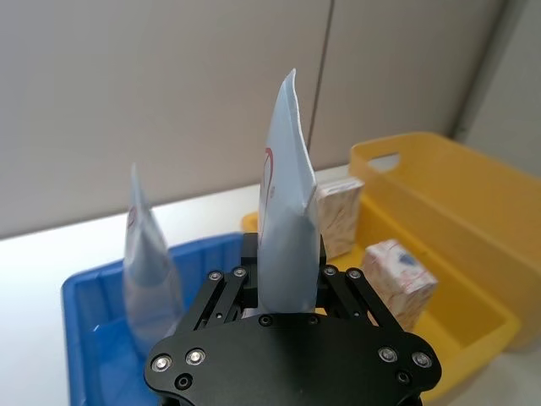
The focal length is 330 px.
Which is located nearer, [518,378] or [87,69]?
[518,378]

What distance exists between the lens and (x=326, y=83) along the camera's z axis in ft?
1.822

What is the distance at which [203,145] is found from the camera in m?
0.505

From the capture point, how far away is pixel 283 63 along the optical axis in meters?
0.496

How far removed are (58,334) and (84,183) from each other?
203 mm

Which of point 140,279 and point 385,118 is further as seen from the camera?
point 385,118

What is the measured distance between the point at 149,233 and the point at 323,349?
17.0cm

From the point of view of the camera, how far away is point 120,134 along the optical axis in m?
0.435

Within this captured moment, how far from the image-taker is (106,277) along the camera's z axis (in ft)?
1.001

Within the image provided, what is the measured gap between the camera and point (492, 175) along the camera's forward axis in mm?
486

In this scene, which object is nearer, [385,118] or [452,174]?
[452,174]

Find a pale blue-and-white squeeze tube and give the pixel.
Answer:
[287, 204]

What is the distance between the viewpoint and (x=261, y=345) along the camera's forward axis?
0.106 metres

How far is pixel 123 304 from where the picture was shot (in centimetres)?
33.3

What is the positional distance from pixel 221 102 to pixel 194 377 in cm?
43.8

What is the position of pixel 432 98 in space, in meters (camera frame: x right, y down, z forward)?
(0.348, -0.233, 0.713)

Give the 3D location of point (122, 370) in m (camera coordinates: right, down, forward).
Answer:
(-0.133, 0.147, 0.298)

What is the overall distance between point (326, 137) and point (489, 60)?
0.408 meters
